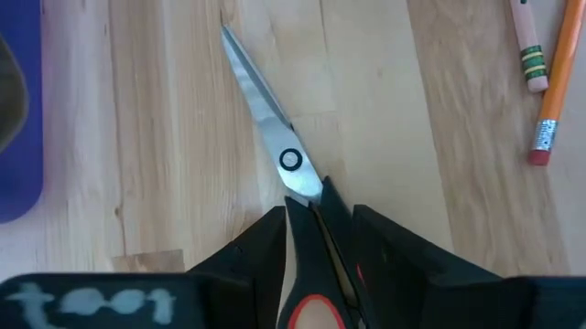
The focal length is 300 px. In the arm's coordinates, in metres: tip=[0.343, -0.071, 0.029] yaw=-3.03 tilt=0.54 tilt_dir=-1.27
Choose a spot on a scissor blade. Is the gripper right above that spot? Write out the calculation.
Scissor blade: pixel (299, 177)
Spot straight below the gripper: (324, 219)
Gap right in the image: about -0.011 m
Gap up in the image: about 0.020 m
Image right, in the arm's axes = (cos(yaw), sin(yaw)) = (cos(-3.03), sin(-3.03)) = (-0.994, -0.111)
Image up, in the arm's axes = (-sin(yaw), cos(yaw)) = (0.111, -0.994)
Move = gap right * image right + gap up * image up = -0.011 * (-0.994, -0.111) + 0.020 * (0.111, -0.994) = (0.013, -0.019) m
Target = tip + move = (0.343, -0.071) + (0.013, -0.019) = (0.356, -0.090) m
Length of the move = sqrt(0.013^2 + (-0.019)^2) = 0.023 m
Lined up (within 0.02 m)? 0.023 >= 0.02, so no
